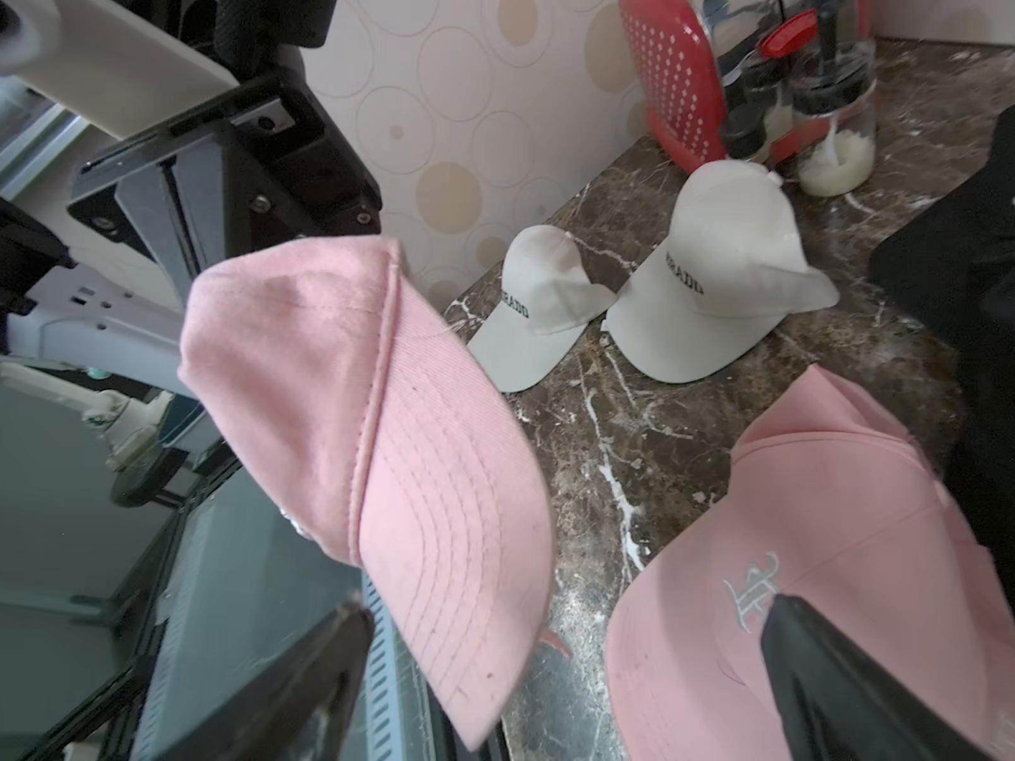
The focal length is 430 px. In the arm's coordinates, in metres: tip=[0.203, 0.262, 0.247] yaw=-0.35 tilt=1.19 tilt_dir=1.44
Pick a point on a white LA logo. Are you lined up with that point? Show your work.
White LA logo: at (760, 590)
Going straight down, the gripper lands at: (736, 693)
Error right in the picture ≈ 0.027 m
Error up in the picture ≈ 0.037 m
Picture right, in the arm's axes = (cos(yaw), sin(yaw)) = (cos(-0.35), sin(-0.35)) = (0.939, -0.343)
Picture up, in the arm's axes = (-sin(yaw), cos(yaw)) = (0.343, 0.939)
Move = error right · picture right + error up · picture up = 0.027 · (0.939, -0.343) + 0.037 · (0.343, 0.939) = (0.038, 0.025) m
Goal = tip + move = (0.203, 0.262) + (0.038, 0.025) = (0.241, 0.287) m
Distance to move = √(0.038² + 0.025²) = 0.045 m
Lined up (within 0.02 m)? 0.045 ≥ 0.02, so no
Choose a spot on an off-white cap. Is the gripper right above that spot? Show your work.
Off-white cap: at (726, 276)
Going straight down, the gripper lands at: (736, 693)
Error right in the picture ≈ 0.055 m, after correcting for the viewing angle (in raw pixels, the point is left of the landing spot)
Error up in the picture ≈ 0.257 m
Picture right, in the arm's axes = (cos(yaw), sin(yaw)) = (cos(-0.35), sin(-0.35)) = (0.939, -0.343)
Picture up, in the arm's axes = (-sin(yaw), cos(yaw)) = (0.343, 0.939)
Move = error right · picture right + error up · picture up = 0.055 · (0.939, -0.343) + 0.257 · (0.343, 0.939) = (0.140, 0.222) m
Goal = tip + move = (0.203, 0.262) + (0.140, 0.222) = (0.343, 0.484) m
Distance to move = √(0.140² + 0.222²) = 0.262 m
Lined up (within 0.02 m)? 0.262 ≥ 0.02, so no
